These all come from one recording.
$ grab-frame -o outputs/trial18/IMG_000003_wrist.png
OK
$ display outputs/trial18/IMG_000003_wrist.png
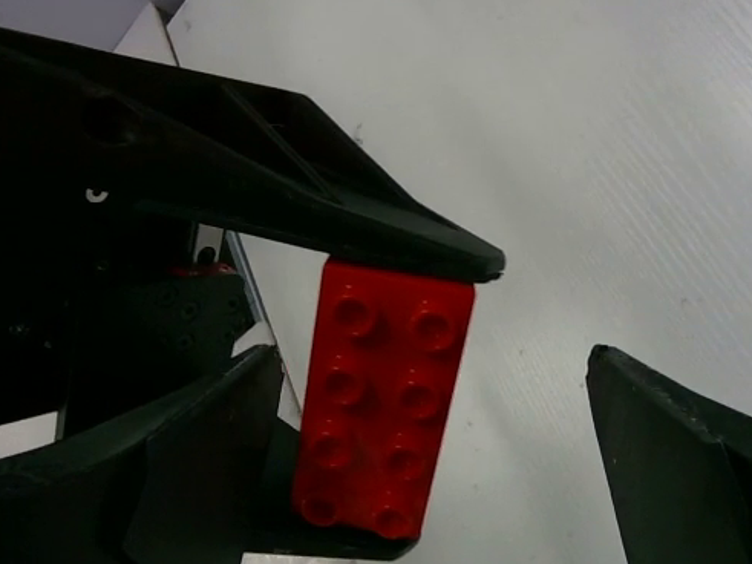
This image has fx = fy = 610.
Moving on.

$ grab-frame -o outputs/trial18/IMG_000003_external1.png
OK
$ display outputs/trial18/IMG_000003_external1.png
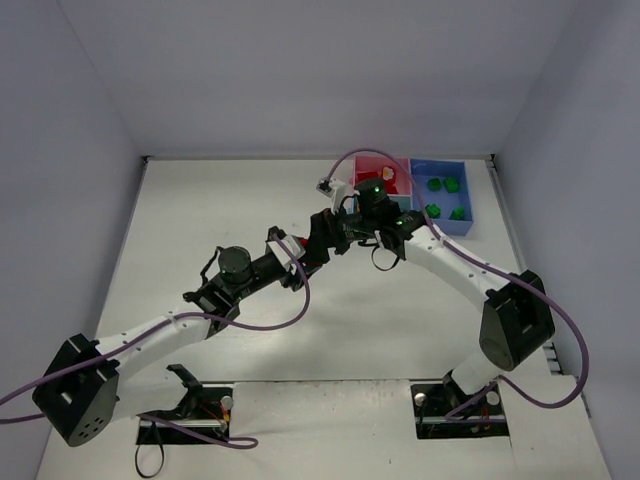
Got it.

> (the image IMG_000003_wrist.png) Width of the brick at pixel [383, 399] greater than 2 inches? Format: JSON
{"estimate": false}
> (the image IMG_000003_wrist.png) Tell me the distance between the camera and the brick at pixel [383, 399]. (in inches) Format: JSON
{"estimate_in": 5.1}
